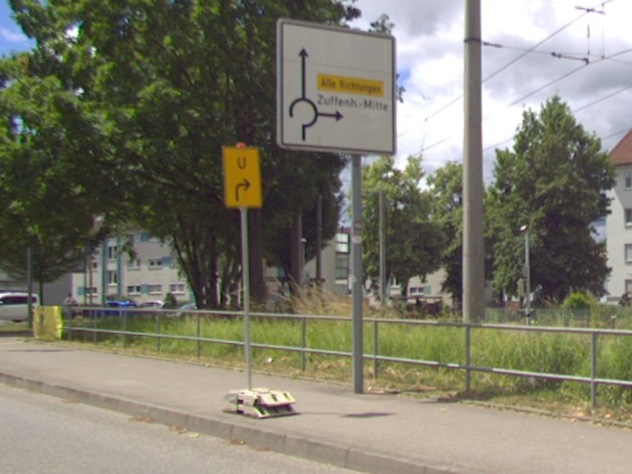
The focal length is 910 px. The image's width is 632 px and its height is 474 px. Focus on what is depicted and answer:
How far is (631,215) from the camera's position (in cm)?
6731

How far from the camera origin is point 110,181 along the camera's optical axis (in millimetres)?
26372

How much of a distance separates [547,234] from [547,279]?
2885 millimetres

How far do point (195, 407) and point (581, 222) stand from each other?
4388 cm

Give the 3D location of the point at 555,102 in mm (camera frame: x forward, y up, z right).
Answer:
(61328, 9072, 16401)

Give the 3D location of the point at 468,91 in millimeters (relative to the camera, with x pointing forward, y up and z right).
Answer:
(14882, 2312, 2502)

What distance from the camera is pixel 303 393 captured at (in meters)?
11.7

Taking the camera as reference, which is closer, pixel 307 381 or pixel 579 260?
pixel 307 381

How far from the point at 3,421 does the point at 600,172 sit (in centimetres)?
5384

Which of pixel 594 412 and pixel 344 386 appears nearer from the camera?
pixel 594 412

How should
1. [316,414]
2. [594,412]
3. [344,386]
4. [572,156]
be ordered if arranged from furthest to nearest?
[572,156] → [344,386] → [316,414] → [594,412]

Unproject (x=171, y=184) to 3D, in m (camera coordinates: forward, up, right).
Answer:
(30.90, 1.62, -4.48)

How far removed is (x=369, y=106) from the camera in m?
11.5

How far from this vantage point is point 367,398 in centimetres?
1092

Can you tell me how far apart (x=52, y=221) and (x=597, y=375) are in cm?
2024

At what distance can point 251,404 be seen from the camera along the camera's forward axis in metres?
9.59

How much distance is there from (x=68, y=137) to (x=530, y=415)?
17713mm

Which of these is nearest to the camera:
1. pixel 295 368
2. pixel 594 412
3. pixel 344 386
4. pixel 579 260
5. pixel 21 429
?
pixel 594 412

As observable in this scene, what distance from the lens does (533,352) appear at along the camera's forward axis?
1089cm

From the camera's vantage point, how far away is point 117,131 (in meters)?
23.1

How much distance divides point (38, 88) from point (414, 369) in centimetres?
1761

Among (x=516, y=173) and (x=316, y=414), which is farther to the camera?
(x=516, y=173)

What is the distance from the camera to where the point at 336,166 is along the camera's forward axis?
29617mm
